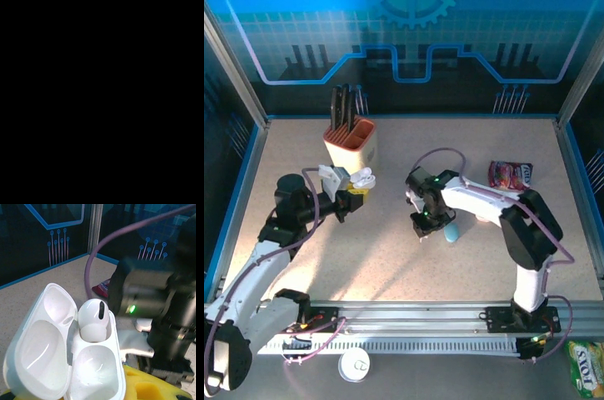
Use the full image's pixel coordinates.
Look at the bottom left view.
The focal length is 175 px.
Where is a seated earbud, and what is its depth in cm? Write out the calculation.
Position in the image: (94, 321)
Endpoints: (78, 320), (109, 320)
Size in pixels = 109 - 78 = 31 px
Actual size ≈ 1.4 cm
Distance from the camera = focal length × actual size / size in pixels = 175 × 1.4 / 31 = 7.9 cm
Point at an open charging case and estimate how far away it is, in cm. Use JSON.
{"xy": [71, 356], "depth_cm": 6.5}
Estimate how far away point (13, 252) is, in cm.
58.6
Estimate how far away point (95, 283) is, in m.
0.660
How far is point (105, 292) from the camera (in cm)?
57.0
